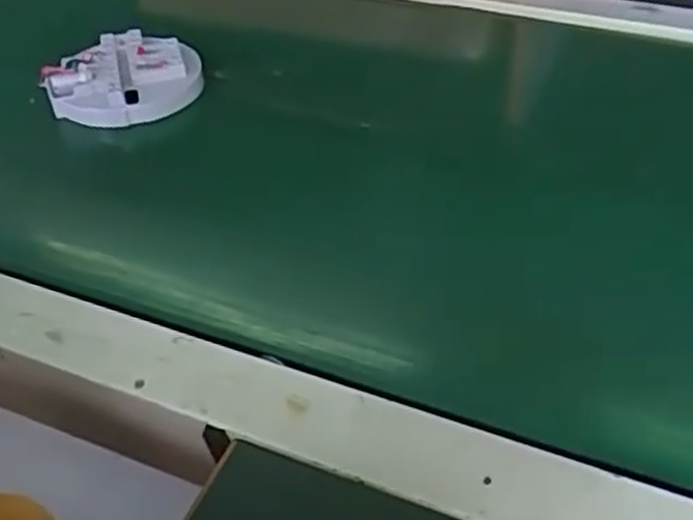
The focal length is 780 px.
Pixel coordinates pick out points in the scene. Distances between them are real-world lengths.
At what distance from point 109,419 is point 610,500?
8.91 inches

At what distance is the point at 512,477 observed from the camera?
0.311 meters

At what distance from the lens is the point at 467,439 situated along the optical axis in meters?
0.326

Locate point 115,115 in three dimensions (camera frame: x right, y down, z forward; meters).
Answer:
(-0.156, -0.098, 0.525)

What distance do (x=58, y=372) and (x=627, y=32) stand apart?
477 millimetres

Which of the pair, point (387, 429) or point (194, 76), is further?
point (194, 76)

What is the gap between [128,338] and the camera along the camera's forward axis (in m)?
0.375

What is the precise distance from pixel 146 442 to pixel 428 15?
17.41 inches

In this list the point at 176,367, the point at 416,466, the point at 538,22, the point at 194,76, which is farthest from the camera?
the point at 538,22

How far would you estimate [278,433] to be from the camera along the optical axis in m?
0.333

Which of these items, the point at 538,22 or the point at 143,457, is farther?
the point at 538,22

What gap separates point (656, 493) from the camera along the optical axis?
0.302m

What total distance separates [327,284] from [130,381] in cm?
32.8

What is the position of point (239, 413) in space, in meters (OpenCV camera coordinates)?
(-0.045, 0.065, 0.340)

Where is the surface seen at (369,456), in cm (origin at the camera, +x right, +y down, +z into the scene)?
(1.0, 7.9, 32.3)

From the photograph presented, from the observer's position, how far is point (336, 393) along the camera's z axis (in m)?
0.349

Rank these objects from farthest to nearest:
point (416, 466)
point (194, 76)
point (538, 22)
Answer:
point (538, 22) > point (194, 76) > point (416, 466)

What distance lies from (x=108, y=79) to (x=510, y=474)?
381 millimetres

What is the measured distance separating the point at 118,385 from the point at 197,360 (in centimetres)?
3.6

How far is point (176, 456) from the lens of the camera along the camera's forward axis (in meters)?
0.374

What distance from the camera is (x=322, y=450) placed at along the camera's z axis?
327mm

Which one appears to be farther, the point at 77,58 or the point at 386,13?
the point at 386,13

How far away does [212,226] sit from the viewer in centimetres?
61.9
